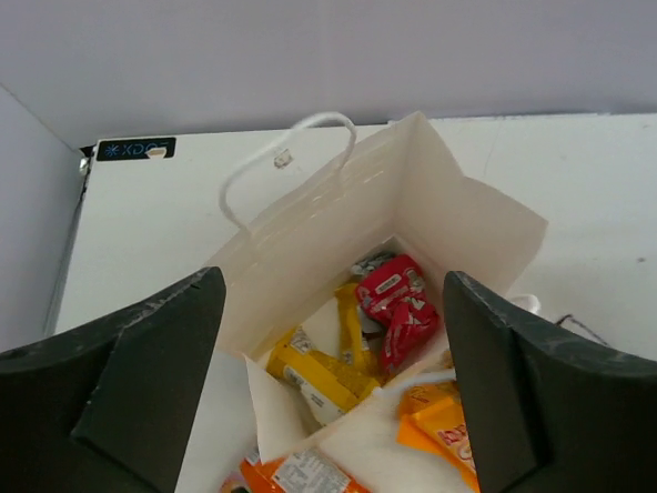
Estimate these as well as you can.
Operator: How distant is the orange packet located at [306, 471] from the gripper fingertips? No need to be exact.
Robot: 346 mm
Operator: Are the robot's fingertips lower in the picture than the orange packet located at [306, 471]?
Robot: no
